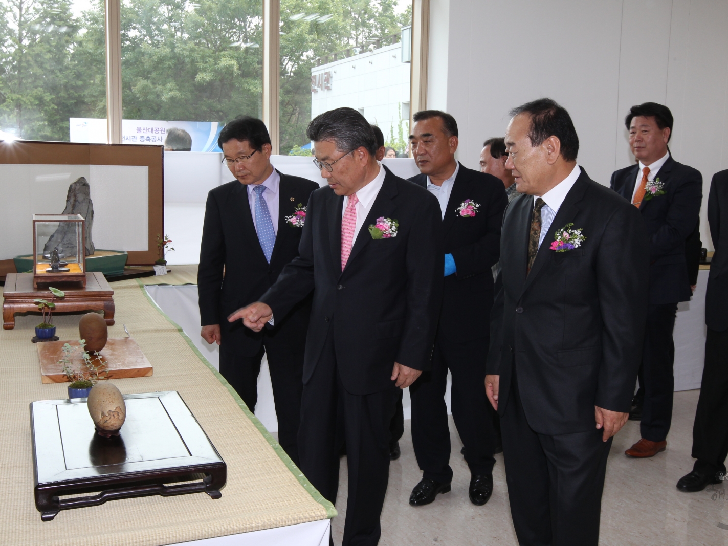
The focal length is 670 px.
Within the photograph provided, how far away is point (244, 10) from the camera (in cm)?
499

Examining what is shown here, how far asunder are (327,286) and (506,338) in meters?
0.62

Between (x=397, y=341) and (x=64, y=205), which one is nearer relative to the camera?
(x=397, y=341)

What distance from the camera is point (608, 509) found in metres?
3.05

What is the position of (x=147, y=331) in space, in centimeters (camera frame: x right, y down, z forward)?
(-81, 22, 254)

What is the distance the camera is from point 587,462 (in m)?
1.92

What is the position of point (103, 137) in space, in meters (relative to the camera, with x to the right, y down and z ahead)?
(-1.82, -0.94, 4.74)

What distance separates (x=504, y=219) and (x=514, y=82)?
345cm

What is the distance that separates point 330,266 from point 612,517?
178 centimetres

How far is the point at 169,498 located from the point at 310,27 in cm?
458

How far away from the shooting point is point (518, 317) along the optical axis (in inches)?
77.8

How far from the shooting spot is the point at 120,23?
4.64 metres

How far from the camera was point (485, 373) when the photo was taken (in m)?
3.01

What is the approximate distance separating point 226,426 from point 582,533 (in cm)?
107

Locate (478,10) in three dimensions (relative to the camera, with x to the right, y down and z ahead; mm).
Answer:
(886, -2028, 5192)

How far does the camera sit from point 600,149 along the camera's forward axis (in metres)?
5.71

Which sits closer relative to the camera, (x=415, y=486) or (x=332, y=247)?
(x=332, y=247)

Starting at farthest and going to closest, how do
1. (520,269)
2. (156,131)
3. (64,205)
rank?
1. (156,131)
2. (64,205)
3. (520,269)

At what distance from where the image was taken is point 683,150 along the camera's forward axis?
598 cm

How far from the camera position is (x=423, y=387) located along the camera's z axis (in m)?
3.07

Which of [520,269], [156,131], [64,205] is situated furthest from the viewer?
[156,131]

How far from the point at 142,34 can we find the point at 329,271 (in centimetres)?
327

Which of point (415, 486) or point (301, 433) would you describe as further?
point (415, 486)
